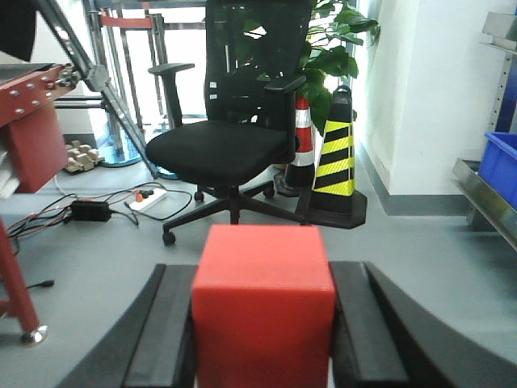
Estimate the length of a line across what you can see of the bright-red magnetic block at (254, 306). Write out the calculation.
Physical size ≈ 2.9 cm
Opposite edges: (192, 306), (334, 306)
Size in pixels = 334 - 192 = 142 px
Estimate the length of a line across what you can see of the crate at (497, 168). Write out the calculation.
Physical size ≈ 21.2 cm
Opposite edges: (497, 132), (497, 192)
Size in pixels = 192 - 132 = 60 px
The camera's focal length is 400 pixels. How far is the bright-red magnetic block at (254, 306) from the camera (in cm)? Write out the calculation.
Distance = focal length · physical size / size in pixels = 400 · 2.9 / 142 = 8.2 cm
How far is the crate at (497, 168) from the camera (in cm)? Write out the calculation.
Distance = focal length · physical size / size in pixels = 400 · 21.2 / 60 = 141.3 cm
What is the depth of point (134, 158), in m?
2.542
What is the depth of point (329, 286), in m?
0.083
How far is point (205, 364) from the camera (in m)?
0.089
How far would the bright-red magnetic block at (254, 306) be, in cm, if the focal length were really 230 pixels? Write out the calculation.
Distance = focal length · physical size / size in pixels = 230 · 2.9 / 142 = 4.7 cm
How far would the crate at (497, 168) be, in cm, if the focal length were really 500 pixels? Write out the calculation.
Distance = focal length · physical size / size in pixels = 500 · 21.2 / 60 = 176.7 cm
